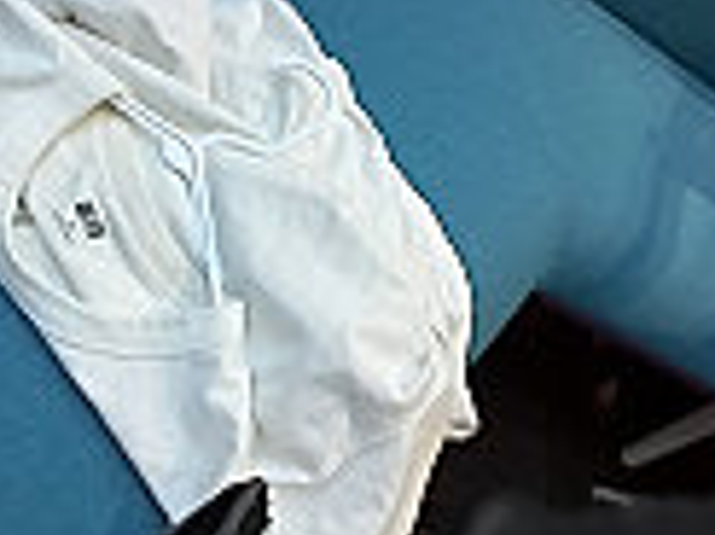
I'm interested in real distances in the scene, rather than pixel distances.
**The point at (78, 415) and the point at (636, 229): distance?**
Around 524 millimetres.

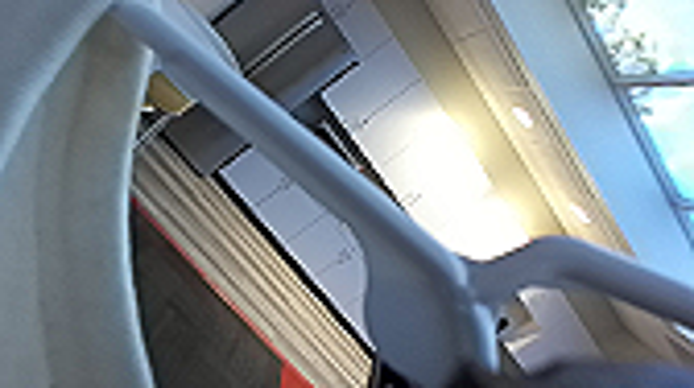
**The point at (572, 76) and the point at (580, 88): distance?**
Around 129 millimetres.

